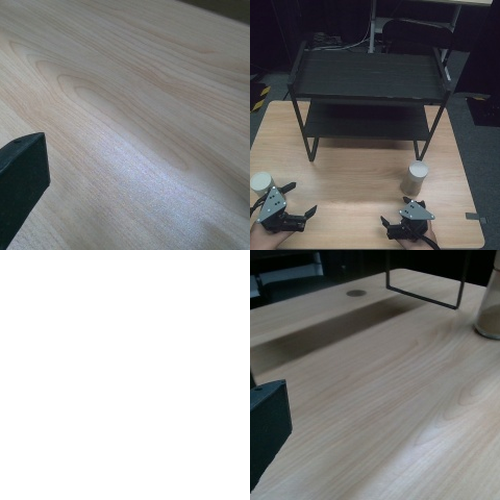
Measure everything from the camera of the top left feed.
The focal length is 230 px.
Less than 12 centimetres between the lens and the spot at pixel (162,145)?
no

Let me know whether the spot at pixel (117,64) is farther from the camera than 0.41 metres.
no

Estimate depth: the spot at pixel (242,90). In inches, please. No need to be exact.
8 inches

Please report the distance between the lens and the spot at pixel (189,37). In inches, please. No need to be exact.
10 inches

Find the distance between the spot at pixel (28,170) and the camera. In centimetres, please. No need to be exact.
8 centimetres

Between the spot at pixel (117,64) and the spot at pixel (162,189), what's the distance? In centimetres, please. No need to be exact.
13 centimetres

